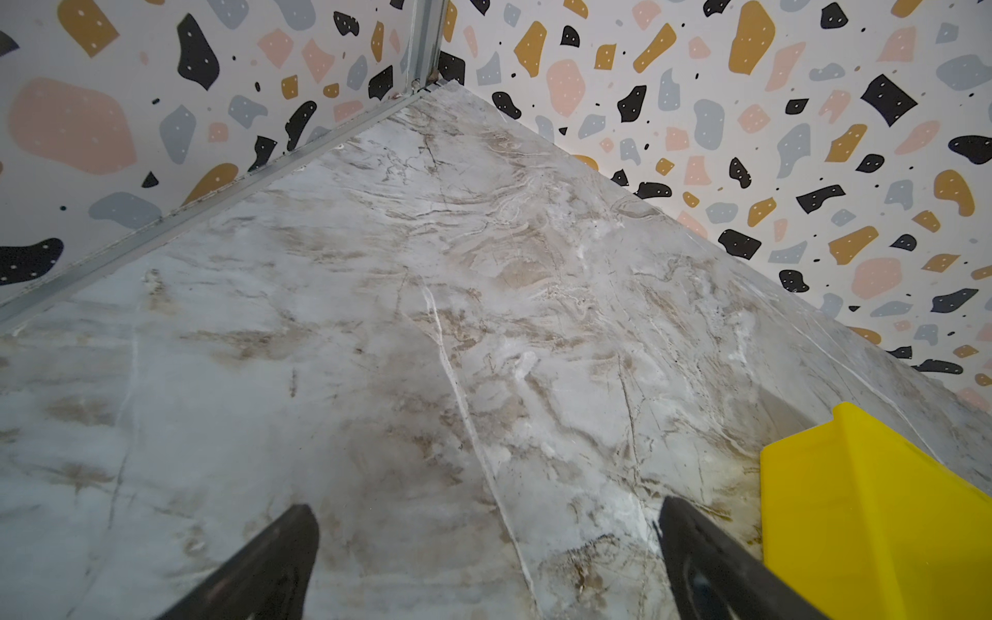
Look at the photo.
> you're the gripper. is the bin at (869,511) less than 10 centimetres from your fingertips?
Nope.
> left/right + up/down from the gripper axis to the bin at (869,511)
Right: 21.7 centimetres, down: 9.2 centimetres.
